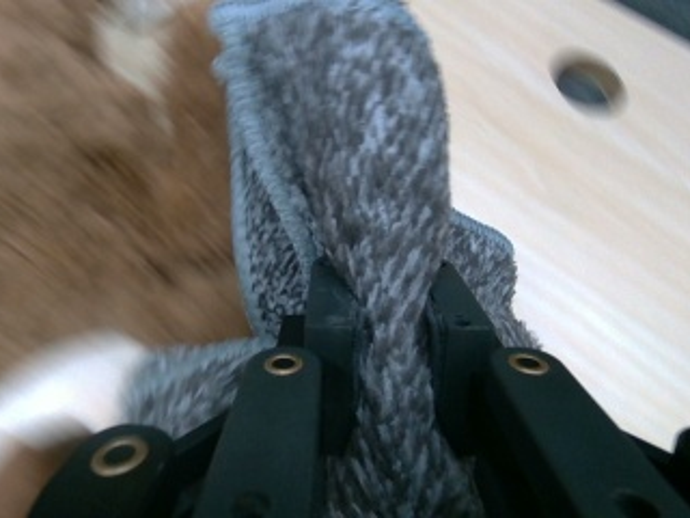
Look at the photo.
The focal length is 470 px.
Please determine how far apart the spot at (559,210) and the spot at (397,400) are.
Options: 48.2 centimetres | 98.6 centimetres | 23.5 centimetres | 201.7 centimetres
23.5 centimetres
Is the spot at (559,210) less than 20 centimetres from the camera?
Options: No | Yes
No
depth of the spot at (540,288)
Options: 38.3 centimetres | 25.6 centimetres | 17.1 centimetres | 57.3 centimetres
25.6 centimetres
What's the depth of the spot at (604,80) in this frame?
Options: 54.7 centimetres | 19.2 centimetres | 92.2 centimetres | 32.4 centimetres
32.4 centimetres
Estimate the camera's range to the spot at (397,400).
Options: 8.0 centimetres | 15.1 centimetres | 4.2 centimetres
8.0 centimetres
